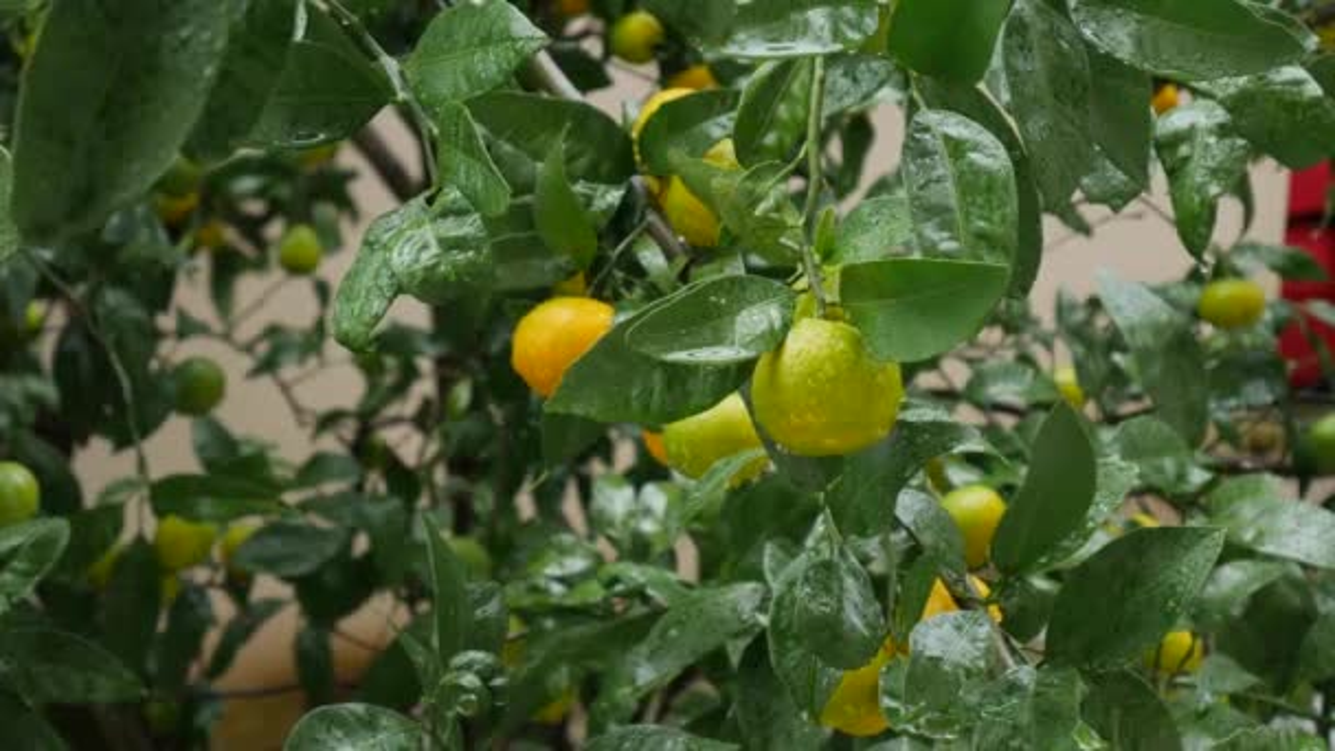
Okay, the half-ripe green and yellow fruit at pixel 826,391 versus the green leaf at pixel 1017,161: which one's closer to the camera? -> the half-ripe green and yellow fruit
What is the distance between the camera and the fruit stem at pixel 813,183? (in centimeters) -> 82.7 centimeters
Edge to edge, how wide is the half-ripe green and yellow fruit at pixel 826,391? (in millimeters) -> 51 millimeters
